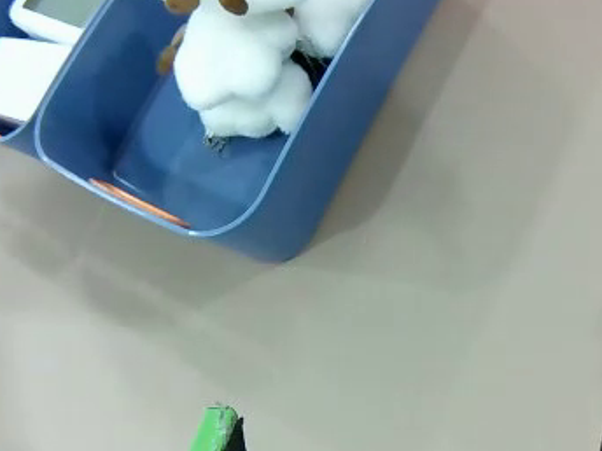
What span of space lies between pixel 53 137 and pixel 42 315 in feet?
0.498

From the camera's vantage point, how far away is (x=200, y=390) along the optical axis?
0.421 meters

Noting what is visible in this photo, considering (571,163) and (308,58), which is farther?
(308,58)

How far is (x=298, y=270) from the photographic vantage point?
16.62 inches

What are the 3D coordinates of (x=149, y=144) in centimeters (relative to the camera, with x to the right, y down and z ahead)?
(-12.0, -6.4, 49.1)

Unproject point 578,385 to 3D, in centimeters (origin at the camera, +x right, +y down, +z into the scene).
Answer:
(16.1, 9.3, 33.8)

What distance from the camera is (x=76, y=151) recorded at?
451 mm

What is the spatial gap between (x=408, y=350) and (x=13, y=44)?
1.405 feet

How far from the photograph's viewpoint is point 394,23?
15.39 inches

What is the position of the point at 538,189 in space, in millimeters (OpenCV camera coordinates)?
(149, -24, 382)

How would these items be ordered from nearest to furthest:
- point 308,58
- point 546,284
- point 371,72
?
point 546,284, point 371,72, point 308,58

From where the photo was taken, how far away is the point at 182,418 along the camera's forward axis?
420mm

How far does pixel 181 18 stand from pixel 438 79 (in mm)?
217

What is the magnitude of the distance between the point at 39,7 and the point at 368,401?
44.5 cm

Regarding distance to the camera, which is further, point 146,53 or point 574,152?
point 146,53

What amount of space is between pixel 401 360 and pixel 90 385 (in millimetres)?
238

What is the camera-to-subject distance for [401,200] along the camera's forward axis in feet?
1.351

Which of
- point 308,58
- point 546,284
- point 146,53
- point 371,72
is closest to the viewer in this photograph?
point 546,284

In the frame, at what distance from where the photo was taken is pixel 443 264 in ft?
1.277

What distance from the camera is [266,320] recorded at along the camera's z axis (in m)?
0.419

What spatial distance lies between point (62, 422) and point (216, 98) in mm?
272

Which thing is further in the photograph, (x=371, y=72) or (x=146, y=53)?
(x=146, y=53)

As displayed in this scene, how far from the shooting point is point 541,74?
405mm
